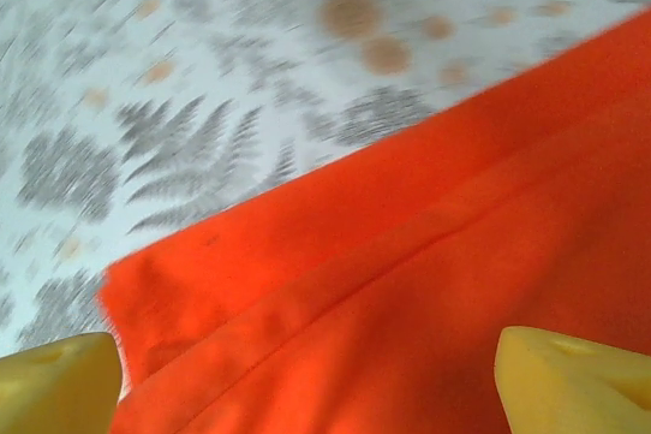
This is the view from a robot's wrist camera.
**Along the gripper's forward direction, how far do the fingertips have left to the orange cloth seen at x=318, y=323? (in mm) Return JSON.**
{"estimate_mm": 94}

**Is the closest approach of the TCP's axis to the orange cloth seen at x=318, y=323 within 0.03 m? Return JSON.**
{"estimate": false}

